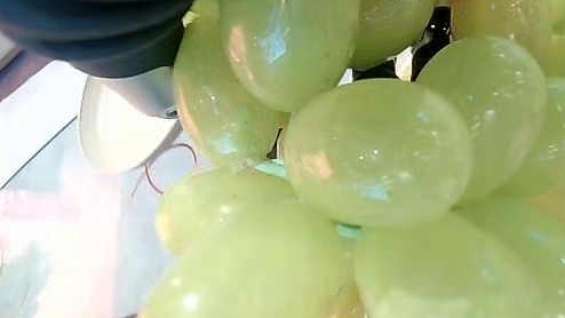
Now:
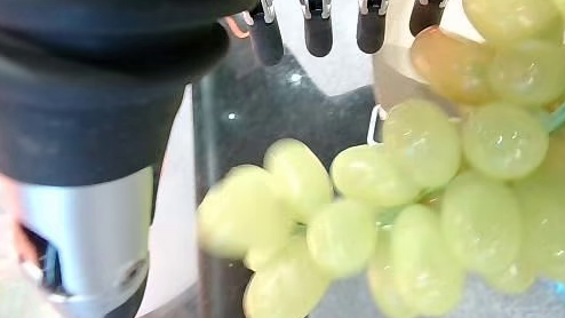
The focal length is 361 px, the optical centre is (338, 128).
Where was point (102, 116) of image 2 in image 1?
moved
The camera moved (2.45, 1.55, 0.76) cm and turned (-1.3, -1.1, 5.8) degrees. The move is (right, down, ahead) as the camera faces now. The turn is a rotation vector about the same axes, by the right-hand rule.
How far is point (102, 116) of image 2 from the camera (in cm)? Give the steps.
In image 1: it moved, so can't triangulate
Estimated depth ~ 6.0 cm
